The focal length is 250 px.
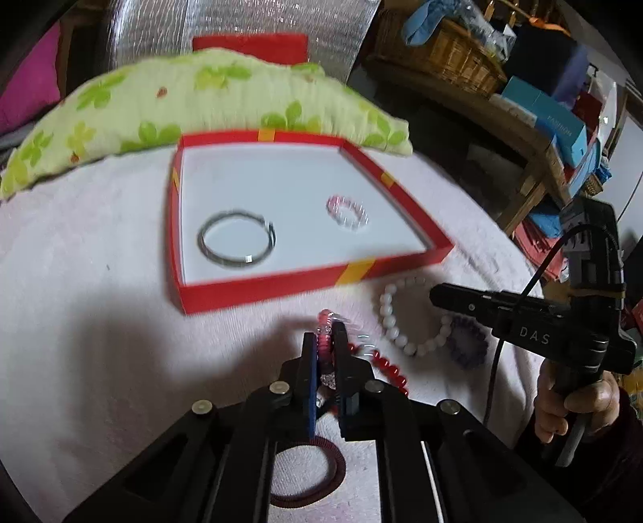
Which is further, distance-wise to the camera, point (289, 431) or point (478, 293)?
point (478, 293)

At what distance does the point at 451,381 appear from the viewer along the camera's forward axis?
0.170m

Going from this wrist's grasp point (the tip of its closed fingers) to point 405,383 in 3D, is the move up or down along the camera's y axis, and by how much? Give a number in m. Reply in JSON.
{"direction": "down", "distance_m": 0.041}

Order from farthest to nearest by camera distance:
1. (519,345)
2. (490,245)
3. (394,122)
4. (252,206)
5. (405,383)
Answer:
(394,122) > (490,245) > (252,206) > (405,383) > (519,345)

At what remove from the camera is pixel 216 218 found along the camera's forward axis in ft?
0.665

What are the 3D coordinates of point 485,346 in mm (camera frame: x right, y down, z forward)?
(163, 70, 198)

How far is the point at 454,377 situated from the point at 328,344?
0.432 ft

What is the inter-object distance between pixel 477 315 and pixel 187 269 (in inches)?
8.60

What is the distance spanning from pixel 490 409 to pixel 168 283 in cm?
29.4

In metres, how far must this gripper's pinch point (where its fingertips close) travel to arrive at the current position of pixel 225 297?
0.066

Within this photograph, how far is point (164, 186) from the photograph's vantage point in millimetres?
227

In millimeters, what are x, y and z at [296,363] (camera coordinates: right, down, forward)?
(-10, 36, 97)

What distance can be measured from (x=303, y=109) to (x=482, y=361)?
0.445 m

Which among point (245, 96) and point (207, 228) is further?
point (245, 96)

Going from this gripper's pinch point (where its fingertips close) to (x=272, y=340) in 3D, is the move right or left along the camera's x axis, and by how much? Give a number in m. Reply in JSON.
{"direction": "left", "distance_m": 0.032}

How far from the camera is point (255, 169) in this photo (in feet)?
0.905

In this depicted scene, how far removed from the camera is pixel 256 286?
151 mm

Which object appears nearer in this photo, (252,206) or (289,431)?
(289,431)

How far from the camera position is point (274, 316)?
0.551 ft

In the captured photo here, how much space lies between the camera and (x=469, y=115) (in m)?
0.469

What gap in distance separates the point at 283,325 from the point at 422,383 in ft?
0.371

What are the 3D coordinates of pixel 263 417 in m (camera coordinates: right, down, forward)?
(-0.017, 0.041, 0.061)

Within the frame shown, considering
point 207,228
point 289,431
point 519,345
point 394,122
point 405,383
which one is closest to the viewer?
point 289,431

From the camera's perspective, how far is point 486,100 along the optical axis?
388 mm

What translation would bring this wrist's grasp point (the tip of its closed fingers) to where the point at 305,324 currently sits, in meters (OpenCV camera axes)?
(-0.011, -0.001, 0.040)

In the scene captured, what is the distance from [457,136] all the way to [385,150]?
21.74 inches

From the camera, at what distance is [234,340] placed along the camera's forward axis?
0.149 metres
